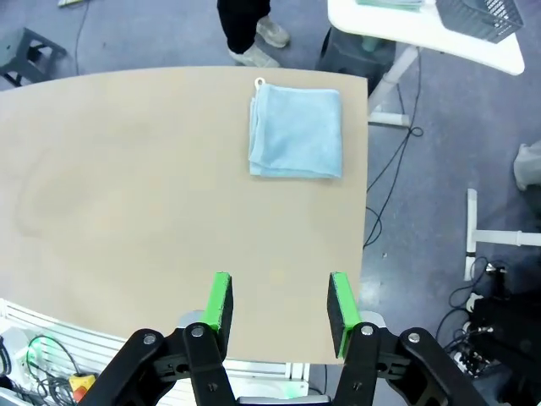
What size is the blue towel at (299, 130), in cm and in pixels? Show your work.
Real span ≈ 17.1 cm
Opposite edges: (250, 129), (340, 132)
Span in pixels = √((340 − 250)² + (132 − 129)²) = 90 px
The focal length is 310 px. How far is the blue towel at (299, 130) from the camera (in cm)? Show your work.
Depth = focal length × real span / span in pixels = 310 × 17.1 / 90 = 58.9 cm
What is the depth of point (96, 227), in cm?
58.6
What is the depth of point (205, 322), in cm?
11.0
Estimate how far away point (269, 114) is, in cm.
56.9
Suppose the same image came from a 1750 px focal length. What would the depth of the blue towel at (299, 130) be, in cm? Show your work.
Depth = focal length × real span / span in pixels = 1750 × 17.1 / 90 = 332.5 cm
